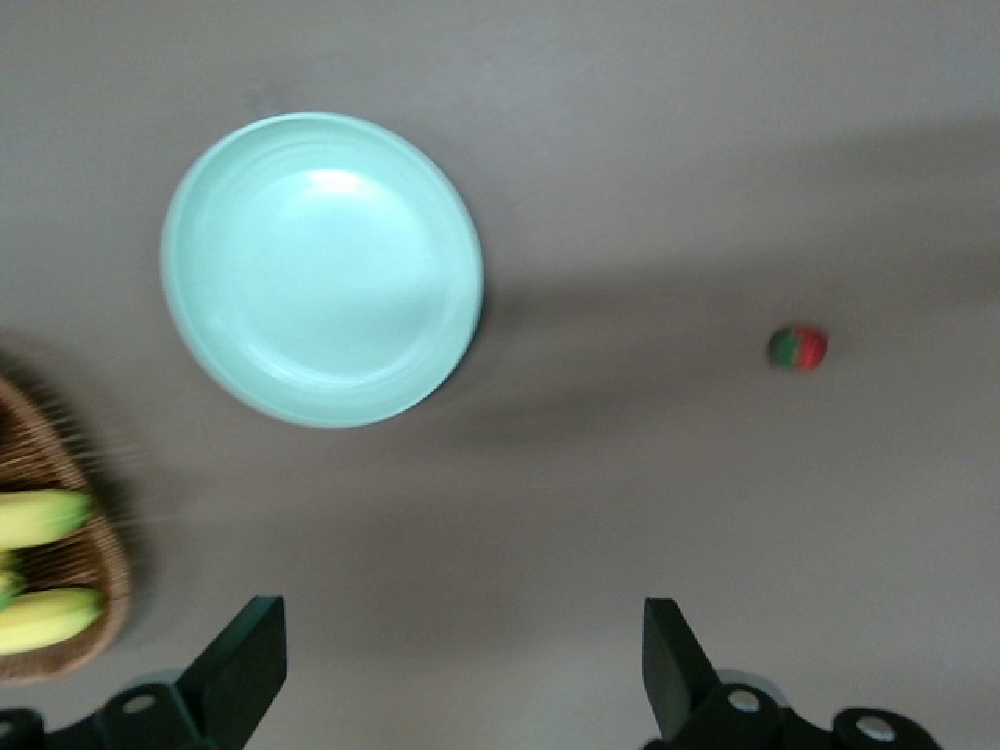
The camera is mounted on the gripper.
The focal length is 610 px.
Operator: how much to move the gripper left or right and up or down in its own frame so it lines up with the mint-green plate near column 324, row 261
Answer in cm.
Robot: 10.9 cm left; 12.0 cm up.
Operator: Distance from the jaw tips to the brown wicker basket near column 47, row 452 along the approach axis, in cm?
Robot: Approx. 26.9 cm.
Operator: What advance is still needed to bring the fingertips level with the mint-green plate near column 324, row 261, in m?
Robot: Approx. 0.245 m.
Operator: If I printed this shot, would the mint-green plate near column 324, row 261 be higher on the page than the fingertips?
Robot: Yes.
